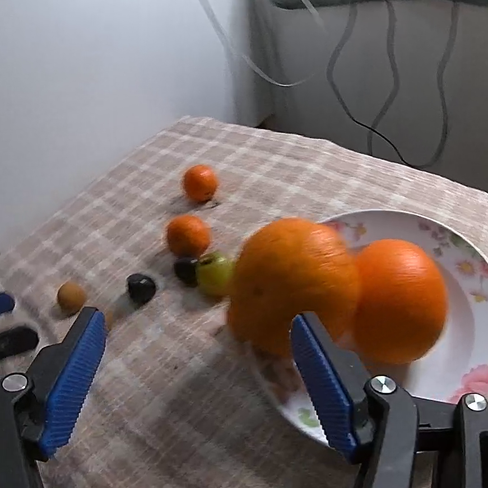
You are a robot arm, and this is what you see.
Input: If the arm must stay on the far side of the large orange at column 294, row 268 from the green fruit at column 213, row 268, which side of the large orange at column 294, row 268 should it be on, left or right?
A) left
B) right
Output: B
Input: In a nearest-first ordering of the large orange at column 294, row 268 and the green fruit at column 213, row 268 by distance from the camera, would placing the green fruit at column 213, row 268 second be correct or wrong?
A) wrong
B) correct
Output: B
